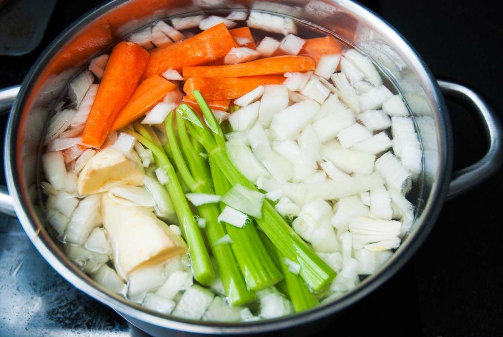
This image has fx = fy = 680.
1. The onion piece at (271, 22), length end to end? Answer in a sentence.
The length of the onion piece at (271, 22) is about 1.3 inches.
2. 1.3 inches wide hole, the white vegetable chunk at (350, 160) pass or not
(Y/N)
Y
3. Tell me the width of the cream colored root vegetable at (138, 237) in the real world. Answer in a sentence.
The real-world width of the cream colored root vegetable at (138, 237) is close to 1.4 inches.
4. Longest dimension, the white vegetable chunk at (350, 160) vs the carrot stick at (253, 68): which is greater? Answer in a sentence.
In actual size, the bigger of the carrot stick at (253, 68) and the white vegetable chunk at (350, 160) is the carrot stick.
